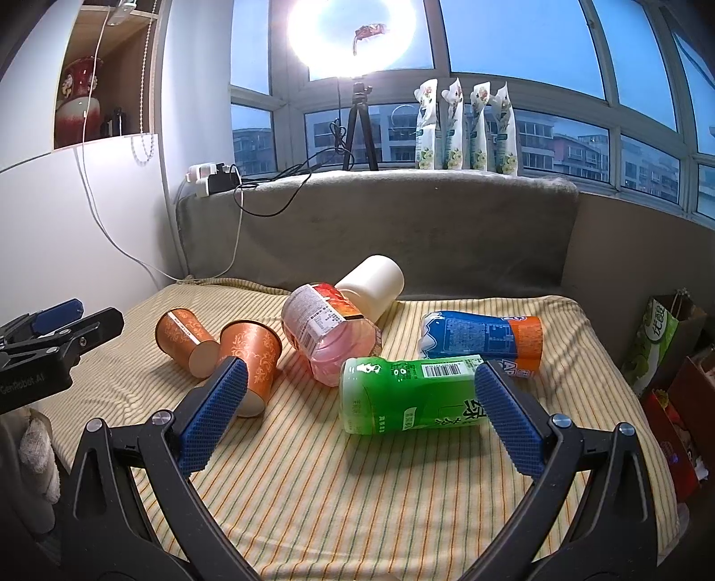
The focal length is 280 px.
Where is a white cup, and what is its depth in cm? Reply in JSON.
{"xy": [376, 283], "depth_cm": 35.7}
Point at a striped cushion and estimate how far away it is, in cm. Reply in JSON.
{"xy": [311, 501], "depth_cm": 15.2}
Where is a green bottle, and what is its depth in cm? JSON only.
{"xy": [383, 396], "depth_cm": 18.7}
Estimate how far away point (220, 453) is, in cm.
18.7
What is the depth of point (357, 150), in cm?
54.8
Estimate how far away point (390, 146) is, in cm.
113.1
